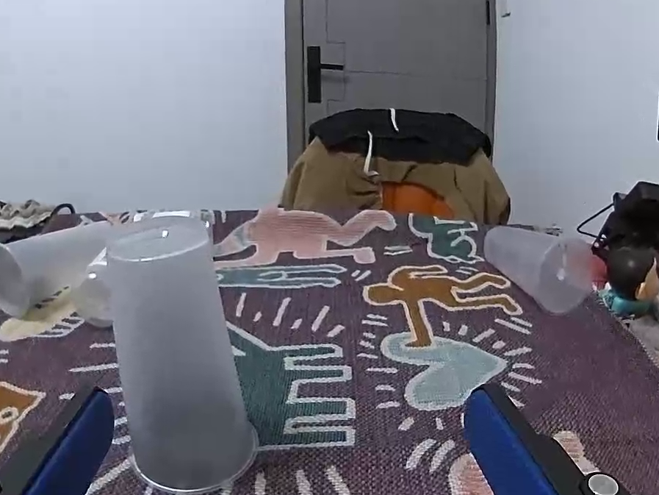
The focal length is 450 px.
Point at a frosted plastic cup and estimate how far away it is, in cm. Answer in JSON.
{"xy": [192, 436], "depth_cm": 24.1}
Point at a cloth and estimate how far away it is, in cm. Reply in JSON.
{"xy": [323, 180], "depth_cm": 119.5}
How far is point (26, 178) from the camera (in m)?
1.97
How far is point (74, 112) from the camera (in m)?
1.84
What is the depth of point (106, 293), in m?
0.42
